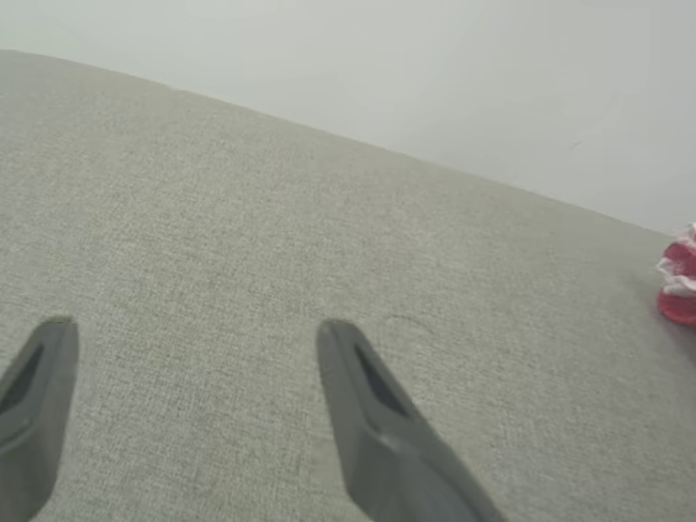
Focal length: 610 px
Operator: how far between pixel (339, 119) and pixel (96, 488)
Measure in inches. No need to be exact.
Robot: 21
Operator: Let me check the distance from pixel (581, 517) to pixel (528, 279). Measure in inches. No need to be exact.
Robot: 5
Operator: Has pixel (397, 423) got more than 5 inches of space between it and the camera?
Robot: Nope
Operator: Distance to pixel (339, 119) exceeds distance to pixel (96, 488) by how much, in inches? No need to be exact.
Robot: 18
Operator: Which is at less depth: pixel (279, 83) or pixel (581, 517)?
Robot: pixel (581, 517)
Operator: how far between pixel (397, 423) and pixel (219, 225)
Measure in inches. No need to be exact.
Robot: 9
